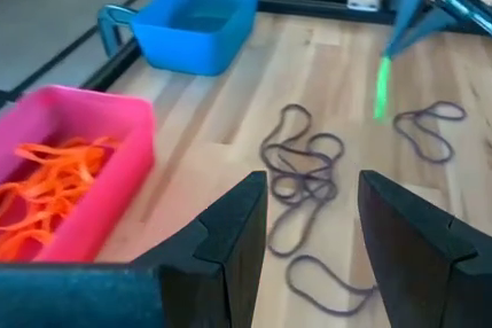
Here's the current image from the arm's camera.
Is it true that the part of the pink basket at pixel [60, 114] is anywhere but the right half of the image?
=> yes
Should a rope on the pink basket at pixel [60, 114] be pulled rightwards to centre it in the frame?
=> yes
